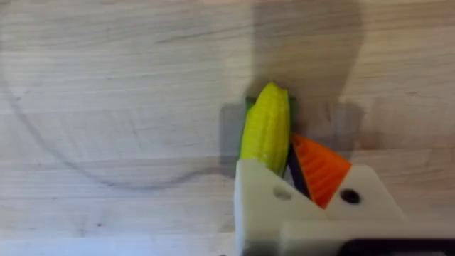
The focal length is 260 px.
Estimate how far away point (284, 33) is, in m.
0.165
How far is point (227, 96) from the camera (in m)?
0.186
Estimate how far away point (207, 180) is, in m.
0.223
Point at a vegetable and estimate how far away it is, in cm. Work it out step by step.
Location: (266, 128)
Edge pixels: (244, 124), (289, 131)
Span in pixels = sqrt((289 - 244)^2 + (131 - 124)^2) = 46 px
Physical span ≈ 3.1 cm
Depth = focal length * physical span / span in pixels = 260 * 3.1 / 46 = 17.5 cm
